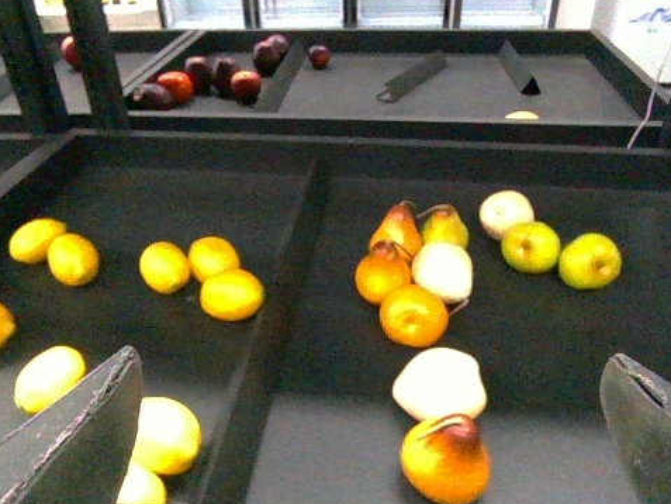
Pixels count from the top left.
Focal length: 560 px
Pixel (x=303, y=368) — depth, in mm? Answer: Roughly 659 millimetres.
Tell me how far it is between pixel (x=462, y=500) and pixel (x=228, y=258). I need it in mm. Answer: My estimate is 438 millimetres.
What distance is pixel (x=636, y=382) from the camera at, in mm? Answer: Estimated at 91 millimetres.
